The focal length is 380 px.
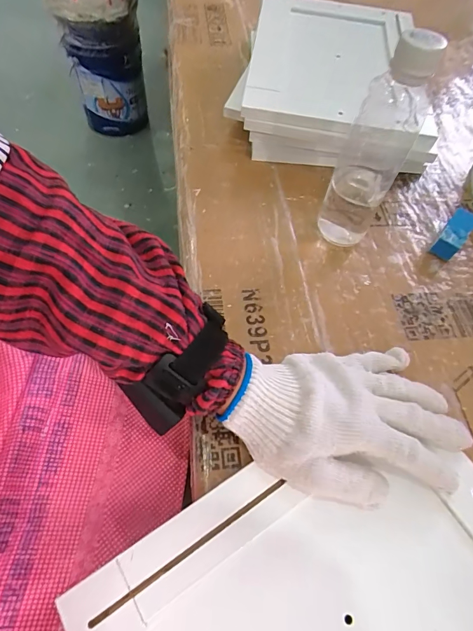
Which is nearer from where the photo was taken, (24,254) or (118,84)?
(24,254)

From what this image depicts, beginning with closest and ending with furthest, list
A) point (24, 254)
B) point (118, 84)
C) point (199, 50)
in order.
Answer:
point (24, 254)
point (199, 50)
point (118, 84)

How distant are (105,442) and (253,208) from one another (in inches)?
11.10

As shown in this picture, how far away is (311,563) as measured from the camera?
0.820ft

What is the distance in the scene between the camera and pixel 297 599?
9.50 inches

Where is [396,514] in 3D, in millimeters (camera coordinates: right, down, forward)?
(112, 139, 265)

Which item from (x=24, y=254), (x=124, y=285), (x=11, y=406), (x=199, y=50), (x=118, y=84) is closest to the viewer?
(x=24, y=254)

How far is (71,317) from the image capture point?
0.213 metres

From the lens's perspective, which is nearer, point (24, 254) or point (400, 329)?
point (24, 254)

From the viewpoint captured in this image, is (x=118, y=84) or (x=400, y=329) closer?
(x=400, y=329)

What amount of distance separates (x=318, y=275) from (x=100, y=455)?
0.869 ft

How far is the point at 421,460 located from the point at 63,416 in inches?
11.64

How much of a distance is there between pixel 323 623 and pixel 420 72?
1.201 ft

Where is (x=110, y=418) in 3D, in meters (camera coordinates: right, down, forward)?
(-0.118, 0.097, 0.354)

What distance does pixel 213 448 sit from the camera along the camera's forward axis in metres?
0.290

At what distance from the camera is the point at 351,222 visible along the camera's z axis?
40.6 cm

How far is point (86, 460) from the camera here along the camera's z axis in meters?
0.335

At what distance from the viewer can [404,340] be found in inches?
13.71

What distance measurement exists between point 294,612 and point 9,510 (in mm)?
223

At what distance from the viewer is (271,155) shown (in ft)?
1.466

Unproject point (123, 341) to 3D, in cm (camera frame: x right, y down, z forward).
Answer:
(-6.8, 1.5, 22.5)

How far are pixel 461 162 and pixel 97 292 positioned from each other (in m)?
0.472

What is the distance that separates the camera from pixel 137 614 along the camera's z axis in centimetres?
22.8
